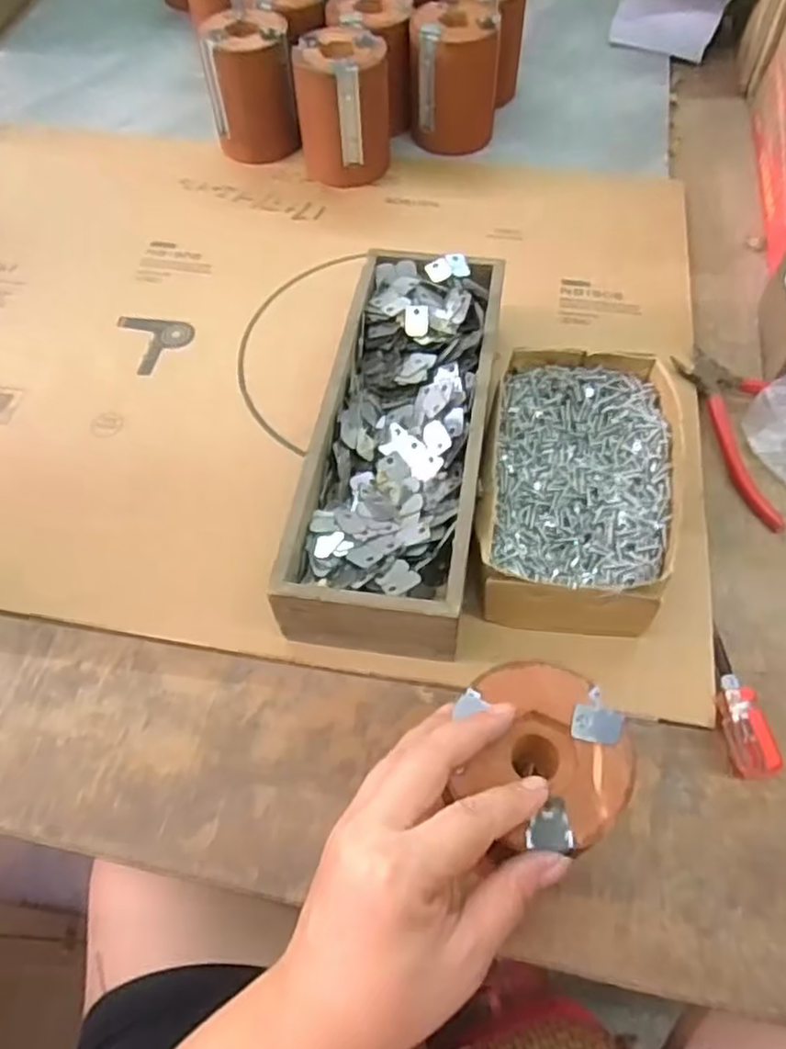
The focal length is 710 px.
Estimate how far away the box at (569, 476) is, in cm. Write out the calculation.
Edge pixels: (577, 351), (577, 633)
Physical size ≈ 17.4 cm
Size in the image = 633 − 351 = 282 px
Depth = focal length × physical size ÷ size in the image = 710 × 17.4 ÷ 282 = 43.8 cm
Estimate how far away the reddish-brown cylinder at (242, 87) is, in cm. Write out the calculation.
Edge pixels: (238, 10), (256, 165)
Physical size ≈ 14.2 cm
Size in the image = √((256 − 238)² + (165 − 10)²) = 156 px
Depth = focal length × physical size ÷ size in the image = 710 × 14.2 ÷ 156 = 64.6 cm
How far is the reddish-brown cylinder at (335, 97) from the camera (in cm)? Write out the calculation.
Edge pixels: (337, 27), (347, 188)
Physical size ≈ 14.1 cm
Size in the image = √((347 − 337)² + (188 − 27)²) = 161 px
Depth = focal length × physical size ÷ size in the image = 710 × 14.1 ÷ 161 = 62.2 cm
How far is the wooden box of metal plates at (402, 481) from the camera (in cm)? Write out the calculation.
Edge pixels: (412, 255), (359, 649)
Physical size ≈ 25.5 cm
Size in the image = √((412 − 359)² + (649 − 255)²) = 398 px
Depth = focal length × physical size ÷ size in the image = 710 × 25.5 ÷ 398 = 45.5 cm
